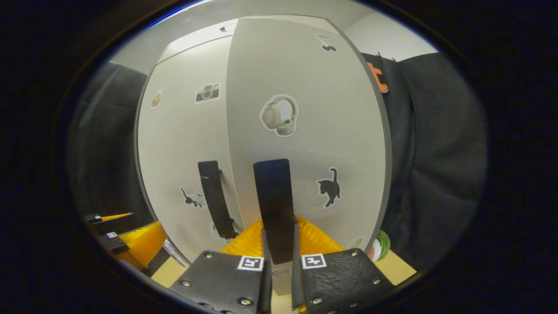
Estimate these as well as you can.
[request] does the camera sit more than 40 cm from the spot at (166, 180)
(Y/N)
[reply] N.
[request] The spot at (330, 106) further away than the spot at (379, 238)? (Y/N)
[reply] N.
[request] please estimate depth for the spot at (188, 201)
[reply] The camera is separated from the spot at (188, 201) by 18.6 cm.
[request] Where along the depth axis is the spot at (167, 122), counting from the camera?
[reply] The range from the camera to the spot at (167, 122) is 17.7 cm.
[request] Camera distance of the spot at (193, 185)?
[reply] The spot at (193, 185) sits 18.6 cm from the camera.
[request] Can you tell how far the spot at (344, 67) is from the camera?
[reply] The spot at (344, 67) appears at a camera distance of 15.6 cm.
[request] Straight-line distance, the spot at (188, 201) to the spot at (344, 67)?
[reply] The vector from the spot at (188, 201) to the spot at (344, 67) has a length of 35.1 cm.
